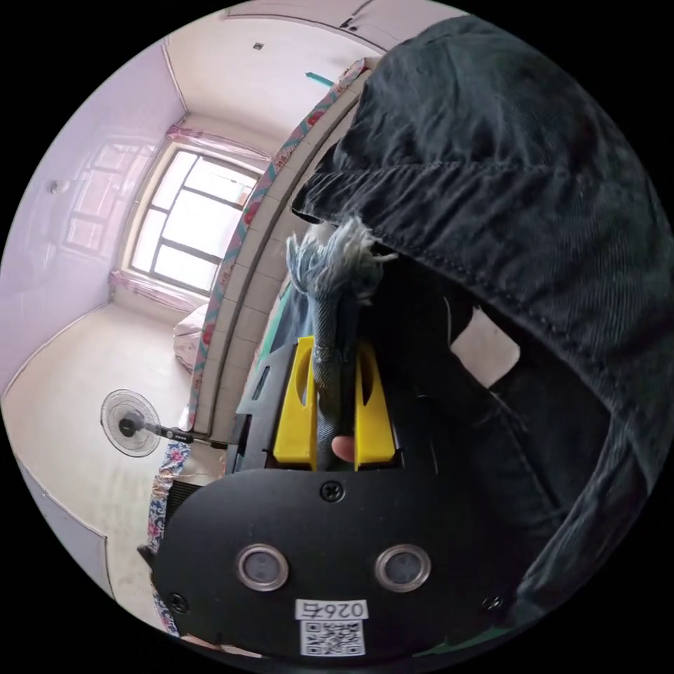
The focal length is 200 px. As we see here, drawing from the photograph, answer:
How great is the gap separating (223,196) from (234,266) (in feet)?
9.637

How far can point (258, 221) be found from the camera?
46.44 inches

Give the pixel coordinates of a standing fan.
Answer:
(130,423)

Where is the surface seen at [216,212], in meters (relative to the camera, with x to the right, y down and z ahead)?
(-2.286, -2.397, 2.789)

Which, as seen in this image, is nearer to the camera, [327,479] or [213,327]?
[327,479]

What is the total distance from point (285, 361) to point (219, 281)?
1501mm

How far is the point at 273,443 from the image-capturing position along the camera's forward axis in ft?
0.203

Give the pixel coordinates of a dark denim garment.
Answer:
(505,175)

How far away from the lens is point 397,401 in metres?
0.077

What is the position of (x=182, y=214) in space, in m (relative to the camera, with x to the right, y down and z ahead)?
(-2.948, -2.375, 2.527)

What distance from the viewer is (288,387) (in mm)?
83

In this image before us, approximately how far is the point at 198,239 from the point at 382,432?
14.287 feet

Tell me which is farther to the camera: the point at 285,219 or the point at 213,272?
the point at 213,272

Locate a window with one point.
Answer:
(189, 232)

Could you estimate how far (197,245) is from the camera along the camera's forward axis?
115.05 inches

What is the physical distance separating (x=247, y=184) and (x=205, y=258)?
1.611 m

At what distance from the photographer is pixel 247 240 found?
47.58 inches

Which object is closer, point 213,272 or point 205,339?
point 205,339

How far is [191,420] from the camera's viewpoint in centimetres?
159.7

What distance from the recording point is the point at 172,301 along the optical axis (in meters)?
2.997
